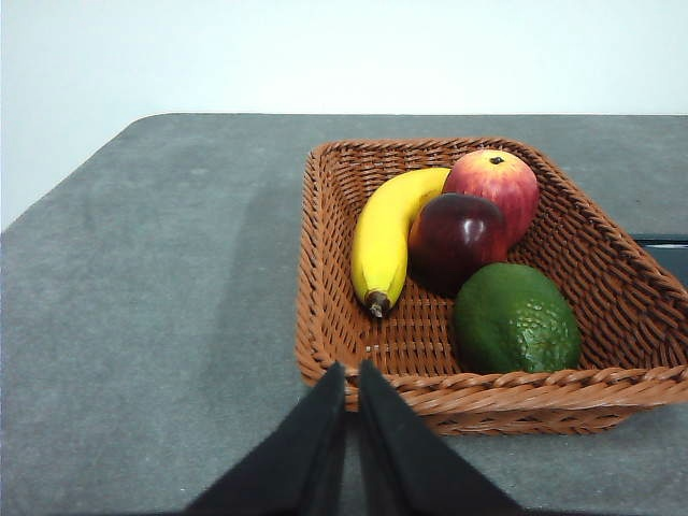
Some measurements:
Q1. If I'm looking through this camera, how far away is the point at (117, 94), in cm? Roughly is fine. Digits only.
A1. 70

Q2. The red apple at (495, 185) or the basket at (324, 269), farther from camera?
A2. red apple

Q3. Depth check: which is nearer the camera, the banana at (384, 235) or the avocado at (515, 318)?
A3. avocado

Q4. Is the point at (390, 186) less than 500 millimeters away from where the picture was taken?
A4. yes

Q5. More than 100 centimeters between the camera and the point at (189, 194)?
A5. no

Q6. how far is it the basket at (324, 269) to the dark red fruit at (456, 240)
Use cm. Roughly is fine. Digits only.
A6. 9

